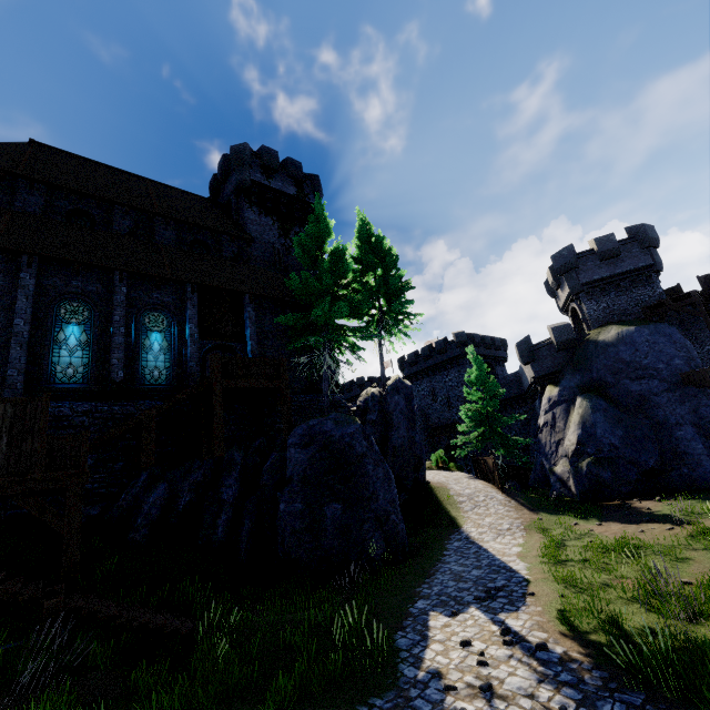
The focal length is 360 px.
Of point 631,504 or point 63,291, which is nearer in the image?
point 63,291

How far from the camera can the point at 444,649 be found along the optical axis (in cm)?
760

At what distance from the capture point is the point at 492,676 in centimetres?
648

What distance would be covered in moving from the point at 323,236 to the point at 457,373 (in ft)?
98.5

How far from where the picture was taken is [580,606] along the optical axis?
27.8 ft

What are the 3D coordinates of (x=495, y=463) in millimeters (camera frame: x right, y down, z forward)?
(8518, 6565, 21547)

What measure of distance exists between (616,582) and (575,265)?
2413cm

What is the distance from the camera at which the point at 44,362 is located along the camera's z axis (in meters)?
13.5

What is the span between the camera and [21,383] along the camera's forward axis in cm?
1259

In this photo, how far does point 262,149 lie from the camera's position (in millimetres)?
27609

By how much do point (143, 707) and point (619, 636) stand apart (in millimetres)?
9113

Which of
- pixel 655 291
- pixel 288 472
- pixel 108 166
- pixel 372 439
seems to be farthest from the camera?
pixel 655 291

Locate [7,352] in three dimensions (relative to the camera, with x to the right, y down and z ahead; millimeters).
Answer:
(-12690, -101, 12953)

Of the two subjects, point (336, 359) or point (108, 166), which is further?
point (108, 166)

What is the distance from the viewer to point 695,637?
20.5 ft

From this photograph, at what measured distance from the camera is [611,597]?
864 cm

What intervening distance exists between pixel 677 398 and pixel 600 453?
16.9ft

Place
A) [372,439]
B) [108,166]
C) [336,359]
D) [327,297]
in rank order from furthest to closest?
[108,166] → [336,359] → [327,297] → [372,439]

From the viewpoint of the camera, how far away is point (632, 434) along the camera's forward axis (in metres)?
19.9

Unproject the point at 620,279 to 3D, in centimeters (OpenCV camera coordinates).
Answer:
(1972, -564, 2634)

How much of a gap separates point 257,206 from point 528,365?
25.6 m

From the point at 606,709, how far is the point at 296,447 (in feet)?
37.1
